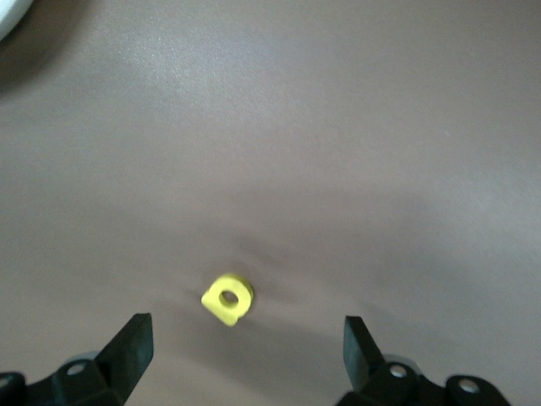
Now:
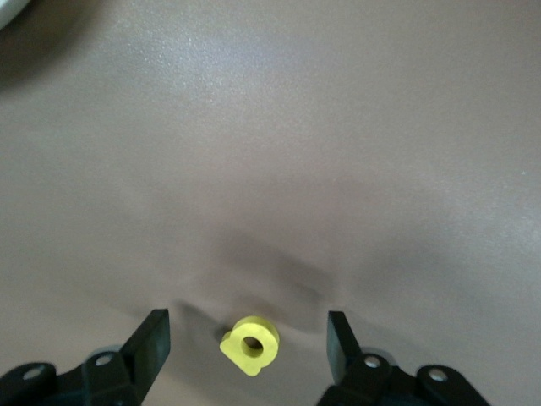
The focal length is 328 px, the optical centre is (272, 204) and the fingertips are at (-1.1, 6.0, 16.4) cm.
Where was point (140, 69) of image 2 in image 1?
[120, 67]
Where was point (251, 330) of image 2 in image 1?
[227, 284]
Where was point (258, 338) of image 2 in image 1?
[233, 291]
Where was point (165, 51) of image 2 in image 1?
[139, 50]
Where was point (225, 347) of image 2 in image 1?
[205, 301]
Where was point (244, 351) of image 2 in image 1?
[222, 303]
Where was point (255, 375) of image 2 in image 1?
[233, 325]
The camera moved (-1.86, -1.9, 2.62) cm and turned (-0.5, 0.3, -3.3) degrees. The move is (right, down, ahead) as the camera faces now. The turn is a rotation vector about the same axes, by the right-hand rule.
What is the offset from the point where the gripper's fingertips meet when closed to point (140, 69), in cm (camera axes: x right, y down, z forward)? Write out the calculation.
In image 1: (120, 67)
Lens distortion: small, but there's too little parallax to triangulate reliably
Estimated depth ≈ 14.9 cm
Right of the camera = (x − centre x) × depth / focal length = (140 − 272) × 14.9 / 328 = -6.0 cm
Down from the camera = (y − centre y) × depth / focal length = (69 − 204) × 14.9 / 328 = -6.1 cm
From the fingertips = (right, down, depth) − fingertips = (-6.0, -6.1, 14.9) − (-1.1, 6.0, 16.4) = (-4.9, -12.1, -1.5) cm
Between the fingers? no
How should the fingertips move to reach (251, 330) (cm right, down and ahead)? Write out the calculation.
In image 1: (227, 284)
Lens distortion: small
With the camera's turn undone = (227, 284) rotated by (0.5, -0.3, 3.3) degrees = (221, 278)
Shift in y = 278 − 330 = -52 px
Pixels from centre = 278 − 204 = 74 px
Depth = (focal length × move down − pixels from centre × move ahead) / shift = (328 × (-1.9) − 74 × 2.62) / (-52) = (-623.2 − 193.88) / (-52) = -817.08 / (-52) = 15.7 cm
Right of the camera = (x − centre x) × depth / focal length = (251 − 272) × 15.7 / 328 = -1.0 cm
Down from the camera = (y − centre y) × depth / focal length = (330 − 204) × 15.7 / 328 = 6.0 cm
From the fingertips = (right, down, depth) − fingertips = (-1.0, 6.0, 15.7) − (-1.1, 6.0, 16.4) = (0.1, 0.0, -0.7) cm
Between the fingers? yes
